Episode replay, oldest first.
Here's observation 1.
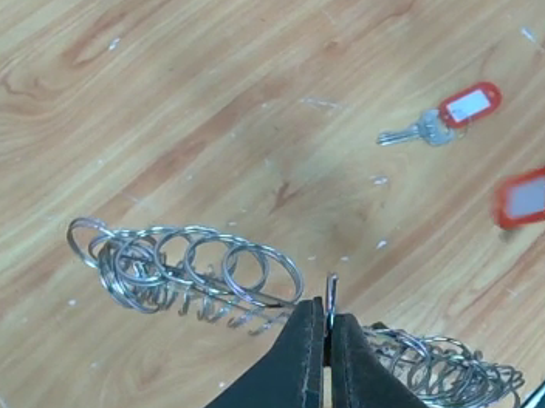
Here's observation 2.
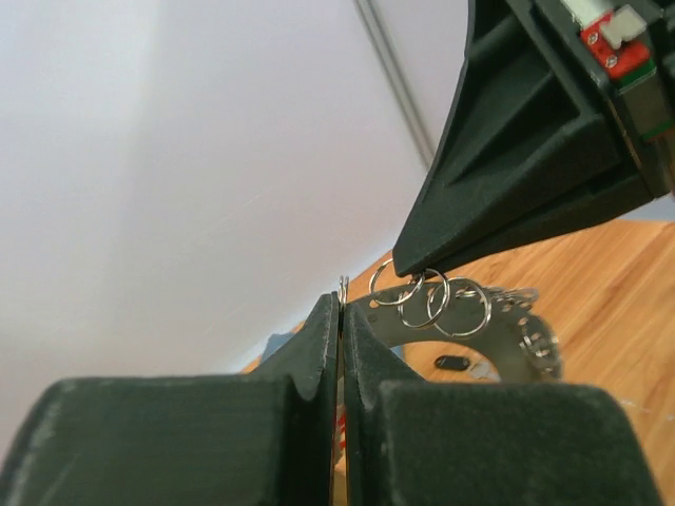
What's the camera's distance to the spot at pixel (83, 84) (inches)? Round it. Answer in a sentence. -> From where the picture was taken, the spot at pixel (83, 84) is about 23 inches away.
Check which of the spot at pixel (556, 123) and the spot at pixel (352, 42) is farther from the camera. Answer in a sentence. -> In this photo, of the spot at pixel (556, 123) and the spot at pixel (352, 42), the more distant one is the spot at pixel (352, 42).
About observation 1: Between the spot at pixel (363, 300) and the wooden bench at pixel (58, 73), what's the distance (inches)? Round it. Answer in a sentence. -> The 3D distance between the spot at pixel (363, 300) and the wooden bench at pixel (58, 73) comes to 10 inches.
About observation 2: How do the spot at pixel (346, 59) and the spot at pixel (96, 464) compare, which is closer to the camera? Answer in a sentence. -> Between the spot at pixel (346, 59) and the spot at pixel (96, 464), the lens is nearest to the spot at pixel (96, 464).
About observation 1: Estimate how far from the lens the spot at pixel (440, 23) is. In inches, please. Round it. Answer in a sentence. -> The estimated depth of the spot at pixel (440, 23) from the camera is 17 inches.
